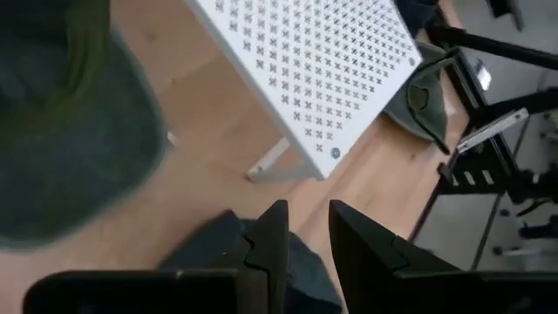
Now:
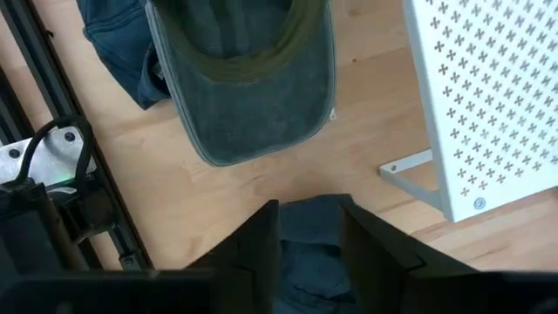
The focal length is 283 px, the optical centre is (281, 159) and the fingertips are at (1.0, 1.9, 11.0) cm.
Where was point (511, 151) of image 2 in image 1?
[334, 100]
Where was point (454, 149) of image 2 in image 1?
[292, 113]
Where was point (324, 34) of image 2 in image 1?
[122, 55]
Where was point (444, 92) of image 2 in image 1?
[257, 66]
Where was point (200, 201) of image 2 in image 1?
out of view
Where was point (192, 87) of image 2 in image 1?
out of view
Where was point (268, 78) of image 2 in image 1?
[70, 121]
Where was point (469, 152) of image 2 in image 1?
[304, 111]
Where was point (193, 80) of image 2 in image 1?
out of view
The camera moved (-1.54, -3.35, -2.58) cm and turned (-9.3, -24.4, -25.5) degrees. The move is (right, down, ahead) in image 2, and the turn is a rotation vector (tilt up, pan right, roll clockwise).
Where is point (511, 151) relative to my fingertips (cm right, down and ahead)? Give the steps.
Match in image 1: (334, 100)
Lens distortion: small
With the camera's turn undone = (334, 100) rotated by (9.3, 24.4, 25.5) degrees = (522, 100)
Disparity in y = 100 - 151 = -51 px
Pixels from centre = 100 - 159 = -59 px
Depth = (focal length * move down - pixels from centre * move ahead) / disparity = (283 * (-3.35) - (-59) * (-2.58)) / (-51) = (-948.05 - 152.22) / (-51) = -1100.27 / (-51) = 21.6 cm
Right of the camera ~ 17.8 cm
Down from the camera ~ -0.7 cm
Offset = (right, down, depth) - fingertips = (17.8, -0.7, 21.6) - (1.0, 1.9, 11.0) = (16.8, -2.6, 10.6) cm
Is that point where the fingertips would close? no
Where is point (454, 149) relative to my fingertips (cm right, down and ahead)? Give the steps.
Match in image 1: (292, 113)
Lens distortion: small
With the camera's turn undone = (292, 113) rotated by (9.3, 24.4, 25.5) degrees = (457, 96)
Disparity in y = 96 - 149 = -53 px
Pixels from centre = 96 - 159 = -63 px
Depth = (focal length * move down - pixels from centre * move ahead) / disparity = (283 * (-3.35) - (-63) * (-2.58)) / (-53) = (-948.05 - 162.54) / (-53) = -1110.59 / (-53) = 21.0 cm
Right of the camera ~ 13.1 cm
Down from the camera ~ -0.8 cm
Offset = (right, down, depth) - fingertips = (13.1, -0.8, 21.0) - (1.0, 1.9, 11.0) = (12.1, -2.7, 10.0) cm
Is that point where the fingertips would close? no
